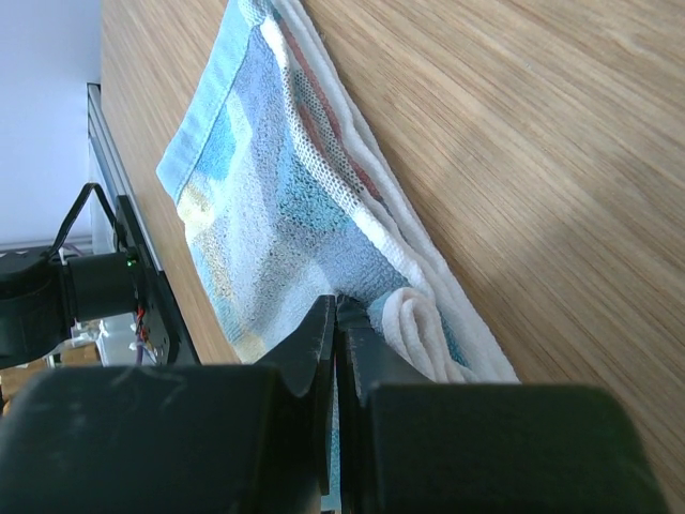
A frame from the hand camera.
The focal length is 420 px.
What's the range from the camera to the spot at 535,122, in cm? Approximately 9.6 centimetres
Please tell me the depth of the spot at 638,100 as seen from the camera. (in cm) Approximately 8.0 centimetres
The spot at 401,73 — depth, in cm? Approximately 12.6 centimetres
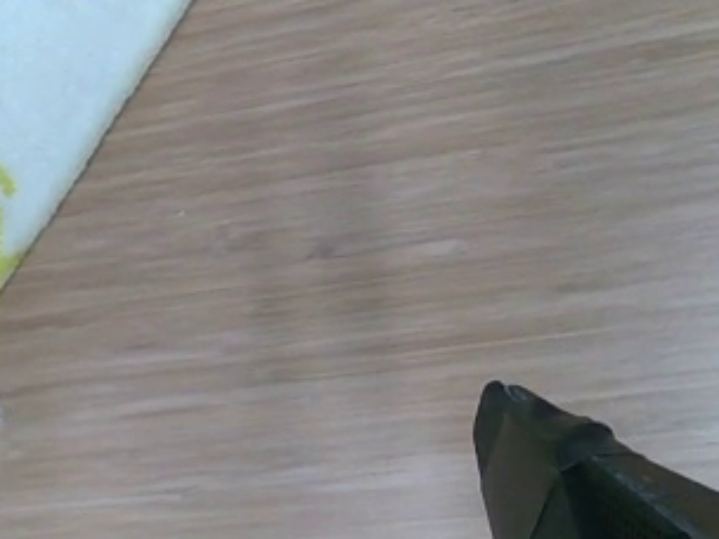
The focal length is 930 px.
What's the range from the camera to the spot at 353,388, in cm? Approximately 31.4 centimetres
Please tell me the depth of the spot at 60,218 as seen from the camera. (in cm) Approximately 32.5 centimetres
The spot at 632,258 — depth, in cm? Approximately 30.2 centimetres
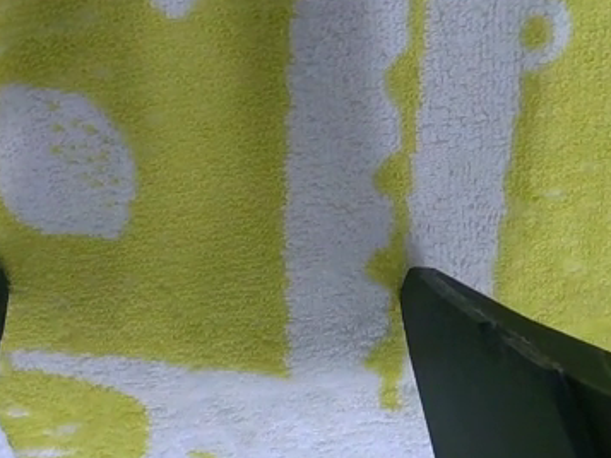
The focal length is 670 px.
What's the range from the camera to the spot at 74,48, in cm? Approximately 12.4 centimetres
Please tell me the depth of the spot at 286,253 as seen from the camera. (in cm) Approximately 15.1 centimetres
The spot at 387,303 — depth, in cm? Approximately 16.0 centimetres
